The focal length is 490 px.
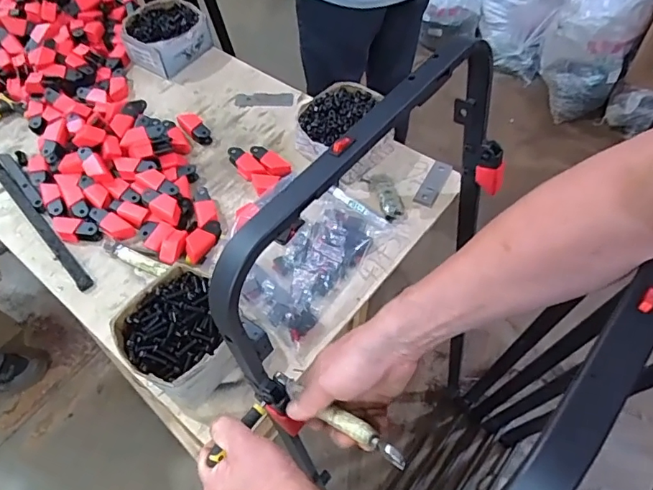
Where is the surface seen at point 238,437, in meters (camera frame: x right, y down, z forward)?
(-0.088, 0.192, 0.485)

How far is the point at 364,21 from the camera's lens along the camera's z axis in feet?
3.841

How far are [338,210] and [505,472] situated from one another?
2.951 ft

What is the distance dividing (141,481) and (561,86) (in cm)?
190.5

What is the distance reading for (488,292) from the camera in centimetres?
42.5

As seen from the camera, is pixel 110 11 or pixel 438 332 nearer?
pixel 438 332

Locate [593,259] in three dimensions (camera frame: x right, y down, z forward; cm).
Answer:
(20.3, 1.1, 39.5)

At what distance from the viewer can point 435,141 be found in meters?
1.902

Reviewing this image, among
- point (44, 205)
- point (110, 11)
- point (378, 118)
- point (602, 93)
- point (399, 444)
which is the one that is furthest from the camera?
point (602, 93)

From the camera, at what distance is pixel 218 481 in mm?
478

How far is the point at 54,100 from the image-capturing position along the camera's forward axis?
946mm

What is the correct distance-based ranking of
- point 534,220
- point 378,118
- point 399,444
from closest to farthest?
point 534,220, point 378,118, point 399,444

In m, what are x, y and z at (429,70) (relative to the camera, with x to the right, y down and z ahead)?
(0.115, -0.196, 0.565)

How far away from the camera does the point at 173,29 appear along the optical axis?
100.1cm

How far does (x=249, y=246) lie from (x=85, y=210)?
0.496 m

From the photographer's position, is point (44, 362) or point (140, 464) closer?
point (140, 464)

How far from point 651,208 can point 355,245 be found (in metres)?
0.428

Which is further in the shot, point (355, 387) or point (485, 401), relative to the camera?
point (485, 401)

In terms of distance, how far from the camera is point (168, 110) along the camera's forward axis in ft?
3.238

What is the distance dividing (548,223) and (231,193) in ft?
1.866

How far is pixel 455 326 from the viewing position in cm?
44.8

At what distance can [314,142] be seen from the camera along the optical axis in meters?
0.811

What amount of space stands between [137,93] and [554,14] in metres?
1.698
